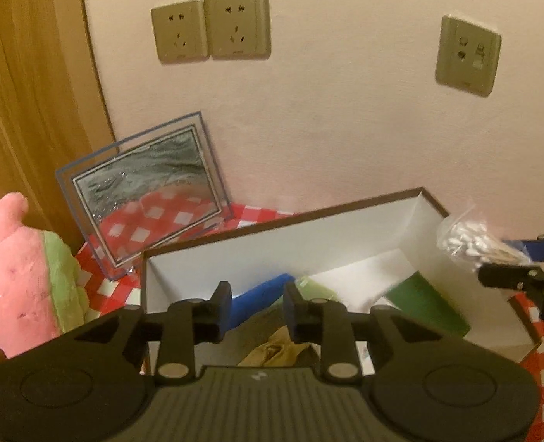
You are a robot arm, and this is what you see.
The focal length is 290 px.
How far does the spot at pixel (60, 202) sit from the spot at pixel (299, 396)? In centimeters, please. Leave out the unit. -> 46.9
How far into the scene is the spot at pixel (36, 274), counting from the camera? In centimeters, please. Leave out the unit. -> 22.9
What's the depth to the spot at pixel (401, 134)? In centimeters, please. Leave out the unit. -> 34.9
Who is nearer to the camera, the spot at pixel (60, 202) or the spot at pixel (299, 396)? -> spot at pixel (299, 396)
